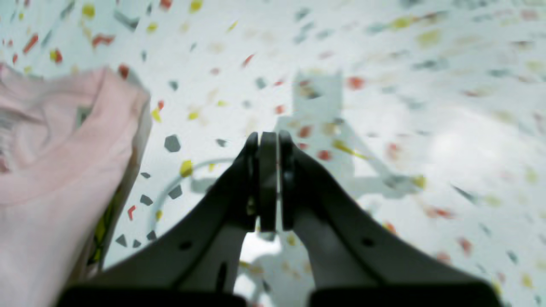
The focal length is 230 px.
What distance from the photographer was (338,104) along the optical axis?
0.193 m

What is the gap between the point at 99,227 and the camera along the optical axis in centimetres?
19.1

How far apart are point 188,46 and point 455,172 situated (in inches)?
9.55

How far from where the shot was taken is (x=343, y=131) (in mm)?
191

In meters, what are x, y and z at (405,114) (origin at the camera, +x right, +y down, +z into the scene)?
(0.108, -0.032, 0.191)

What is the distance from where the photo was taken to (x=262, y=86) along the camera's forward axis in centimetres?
19.5

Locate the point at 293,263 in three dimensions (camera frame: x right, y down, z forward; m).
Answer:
(0.016, 0.086, 0.183)

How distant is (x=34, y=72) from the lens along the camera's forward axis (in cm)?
21.1

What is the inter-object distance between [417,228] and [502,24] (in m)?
0.186

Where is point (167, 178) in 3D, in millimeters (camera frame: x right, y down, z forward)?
(-87, 20, 192)

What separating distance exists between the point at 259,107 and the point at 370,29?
4.54 inches

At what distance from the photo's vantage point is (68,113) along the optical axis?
201 millimetres

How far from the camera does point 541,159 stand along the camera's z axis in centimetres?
18.4

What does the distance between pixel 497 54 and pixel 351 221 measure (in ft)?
0.761

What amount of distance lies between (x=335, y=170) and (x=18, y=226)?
0.851 ft

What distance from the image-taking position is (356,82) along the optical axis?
19.4 cm

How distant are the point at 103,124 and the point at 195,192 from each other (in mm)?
95

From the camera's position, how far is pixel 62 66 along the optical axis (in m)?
0.209
